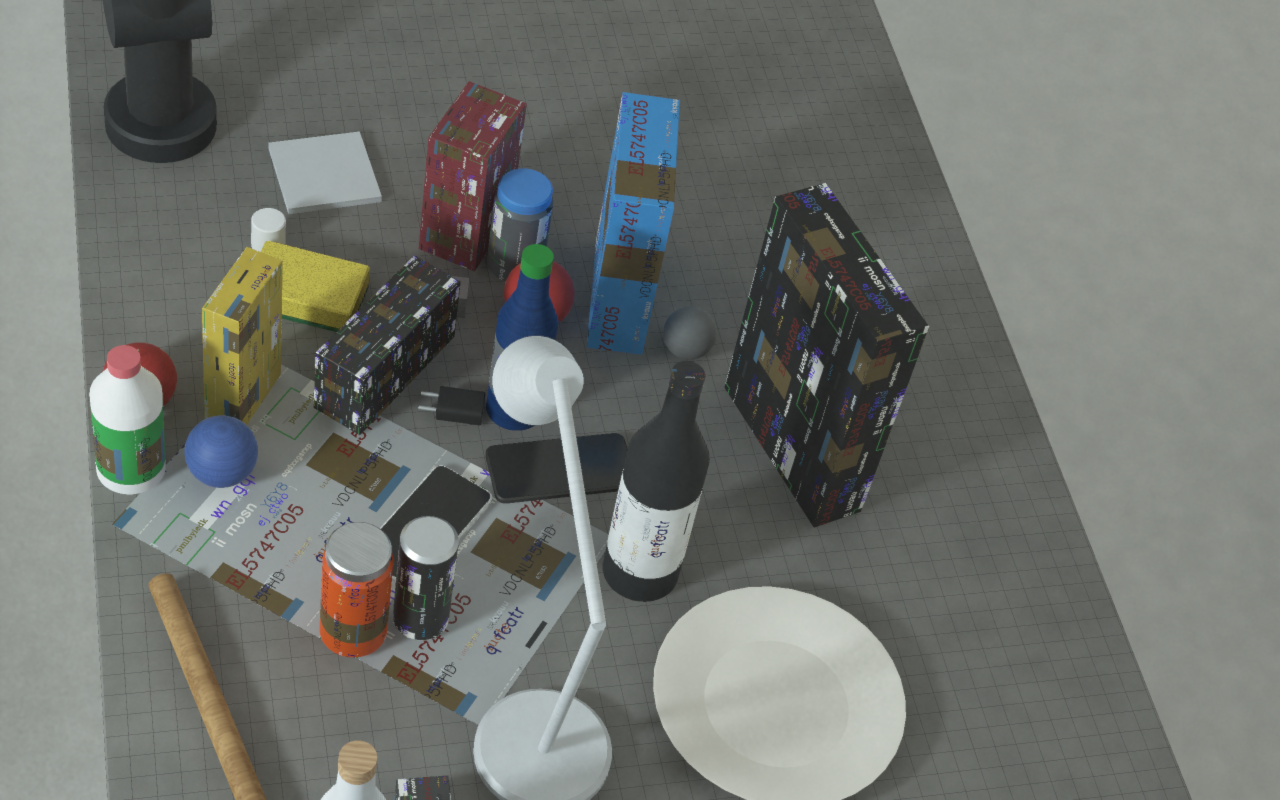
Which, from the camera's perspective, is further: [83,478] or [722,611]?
[83,478]

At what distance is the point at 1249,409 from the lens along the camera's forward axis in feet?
11.418

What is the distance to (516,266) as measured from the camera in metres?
2.276

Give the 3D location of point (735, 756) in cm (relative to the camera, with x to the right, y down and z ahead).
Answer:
(8.8, 33.0, 198.9)

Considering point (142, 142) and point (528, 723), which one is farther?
point (142, 142)

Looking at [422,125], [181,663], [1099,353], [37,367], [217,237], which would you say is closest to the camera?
[181,663]

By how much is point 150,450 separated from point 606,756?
0.524m

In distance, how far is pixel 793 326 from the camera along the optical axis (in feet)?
6.882

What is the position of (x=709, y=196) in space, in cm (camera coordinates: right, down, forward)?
(7.9, -23.3, 245.9)

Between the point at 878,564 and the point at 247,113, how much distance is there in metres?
0.887

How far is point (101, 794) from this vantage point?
2769 mm

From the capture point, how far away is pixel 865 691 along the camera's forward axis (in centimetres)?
205.0

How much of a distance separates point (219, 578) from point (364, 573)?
0.209 meters

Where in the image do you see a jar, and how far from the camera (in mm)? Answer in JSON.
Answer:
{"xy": [518, 218], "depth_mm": 2250}

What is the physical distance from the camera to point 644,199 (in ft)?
6.965

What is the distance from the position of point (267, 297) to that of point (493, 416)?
272 mm

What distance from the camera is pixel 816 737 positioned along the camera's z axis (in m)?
2.017

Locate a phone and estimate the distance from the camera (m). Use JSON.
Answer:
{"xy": [547, 471], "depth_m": 2.165}

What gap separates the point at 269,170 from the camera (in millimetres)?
2388
